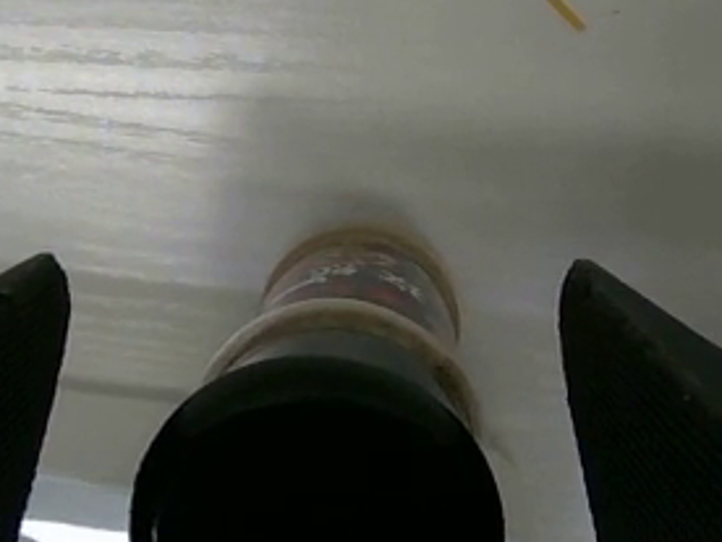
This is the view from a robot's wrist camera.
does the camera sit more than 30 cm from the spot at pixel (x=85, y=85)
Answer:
No.
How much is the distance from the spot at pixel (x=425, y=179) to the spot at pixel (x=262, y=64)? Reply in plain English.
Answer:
Straight-line distance, the spot at pixel (x=425, y=179) to the spot at pixel (x=262, y=64): 4.0 cm.
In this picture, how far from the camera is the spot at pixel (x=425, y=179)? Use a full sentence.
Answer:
The distance between the lens and the spot at pixel (x=425, y=179) is 20.8 cm.
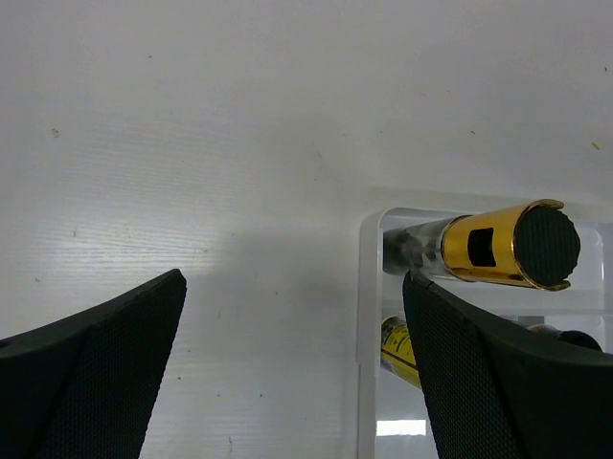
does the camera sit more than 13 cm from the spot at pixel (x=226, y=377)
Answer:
Yes.
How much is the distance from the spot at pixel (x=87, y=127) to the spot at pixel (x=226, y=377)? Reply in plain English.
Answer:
Straight-line distance, the spot at pixel (x=87, y=127) to the spot at pixel (x=226, y=377): 22.9 cm.
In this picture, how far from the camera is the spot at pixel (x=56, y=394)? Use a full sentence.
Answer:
The distance between the lens and the spot at pixel (x=56, y=394) is 7.3 cm.
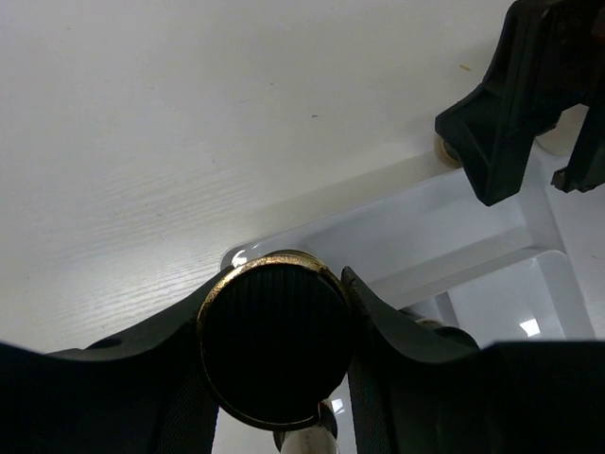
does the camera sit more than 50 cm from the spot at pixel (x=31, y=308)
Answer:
No.
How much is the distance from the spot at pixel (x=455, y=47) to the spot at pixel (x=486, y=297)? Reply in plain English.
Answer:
Straight-line distance, the spot at pixel (x=455, y=47) to the spot at pixel (x=486, y=297): 22.8 cm.
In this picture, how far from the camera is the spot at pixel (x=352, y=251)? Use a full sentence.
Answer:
The distance between the lens and the spot at pixel (x=352, y=251) is 32.0 cm.
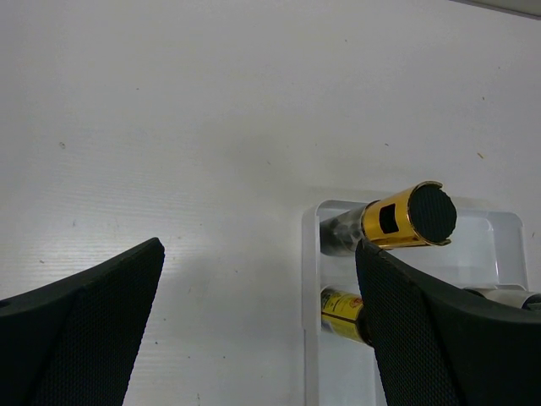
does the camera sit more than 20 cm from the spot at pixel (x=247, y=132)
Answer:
Yes.
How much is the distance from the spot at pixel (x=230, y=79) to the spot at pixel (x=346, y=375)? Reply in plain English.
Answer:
Straight-line distance, the spot at pixel (x=230, y=79) to the spot at pixel (x=346, y=375): 35.3 cm.
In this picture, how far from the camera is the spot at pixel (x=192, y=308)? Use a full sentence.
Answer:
The distance between the lens and the spot at pixel (x=192, y=308) is 33.1 cm.
